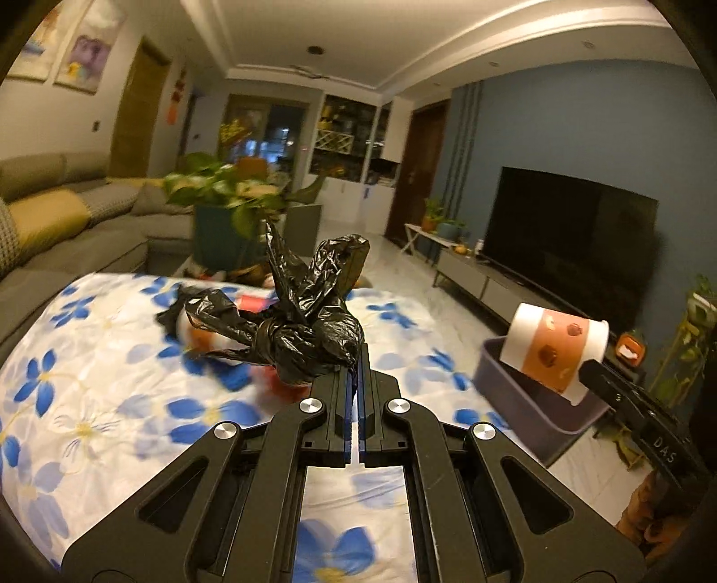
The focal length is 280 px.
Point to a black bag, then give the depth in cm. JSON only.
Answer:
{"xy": [305, 328], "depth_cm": 12.9}

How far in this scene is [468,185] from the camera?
262.7cm

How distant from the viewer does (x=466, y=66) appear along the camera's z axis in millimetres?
2069

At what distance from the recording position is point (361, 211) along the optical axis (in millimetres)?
4766

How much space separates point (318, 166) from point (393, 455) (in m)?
5.039

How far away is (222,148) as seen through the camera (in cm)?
367.4

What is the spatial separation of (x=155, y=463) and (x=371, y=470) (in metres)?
0.204

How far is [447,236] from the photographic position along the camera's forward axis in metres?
2.608

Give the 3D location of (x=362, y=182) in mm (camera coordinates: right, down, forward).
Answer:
(125, -1894, 4717)

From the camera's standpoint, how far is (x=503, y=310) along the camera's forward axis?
1.652 meters

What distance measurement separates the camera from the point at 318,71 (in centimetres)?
273.9

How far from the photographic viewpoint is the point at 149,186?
158.4 centimetres

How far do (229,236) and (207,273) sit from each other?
0.110m

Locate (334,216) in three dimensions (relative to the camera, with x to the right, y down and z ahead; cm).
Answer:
(-38.1, -128.5, 487.9)

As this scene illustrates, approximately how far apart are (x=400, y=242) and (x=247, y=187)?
3.510 meters

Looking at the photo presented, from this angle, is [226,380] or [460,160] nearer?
[226,380]

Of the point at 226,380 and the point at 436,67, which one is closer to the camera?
the point at 226,380

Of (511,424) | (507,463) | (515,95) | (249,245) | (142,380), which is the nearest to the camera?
(507,463)

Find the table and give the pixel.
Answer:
[90,404]
